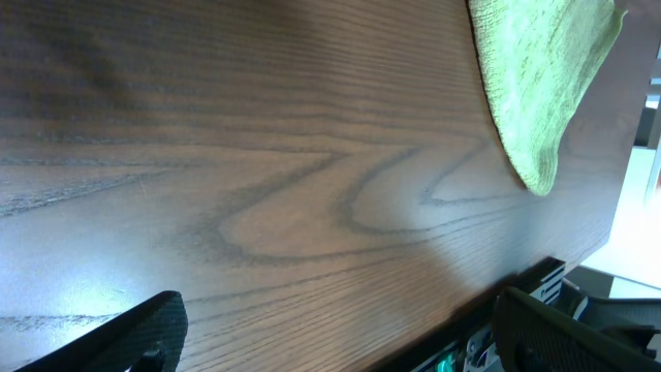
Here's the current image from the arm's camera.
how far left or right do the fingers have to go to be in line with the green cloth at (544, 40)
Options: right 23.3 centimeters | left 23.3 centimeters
right 23.3 centimeters

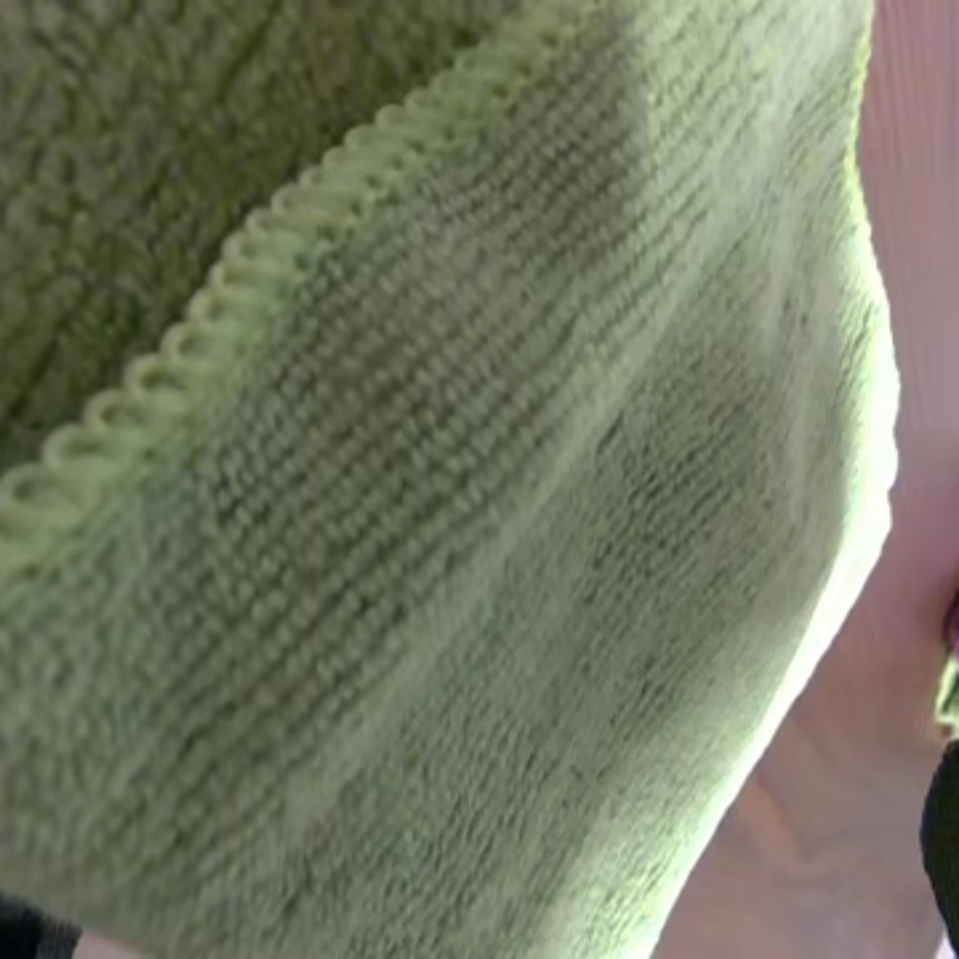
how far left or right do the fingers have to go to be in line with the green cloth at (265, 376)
left 1.4 centimeters

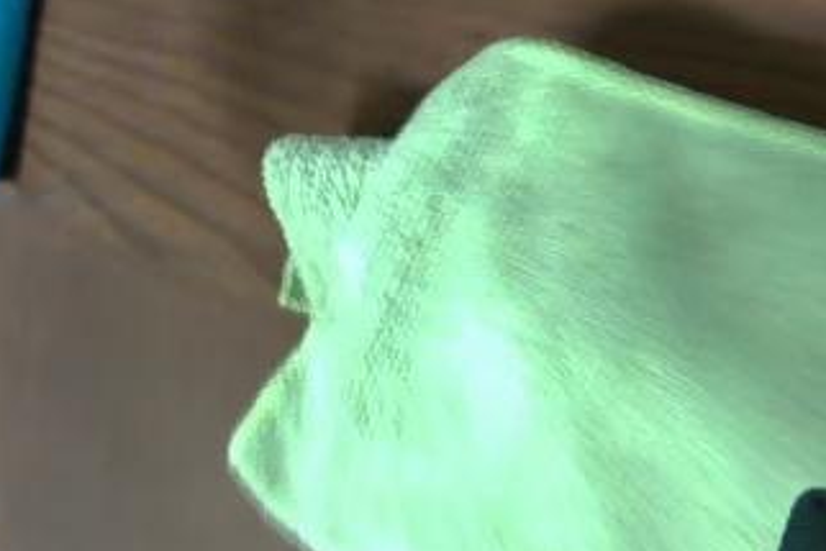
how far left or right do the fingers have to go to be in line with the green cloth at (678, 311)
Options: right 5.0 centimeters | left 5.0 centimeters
right 5.0 centimeters

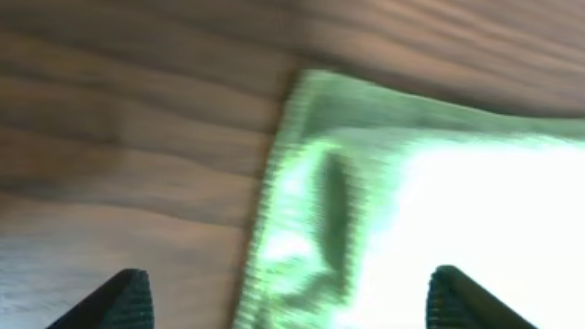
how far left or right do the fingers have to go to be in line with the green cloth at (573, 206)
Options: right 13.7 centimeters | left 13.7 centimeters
right 13.7 centimeters

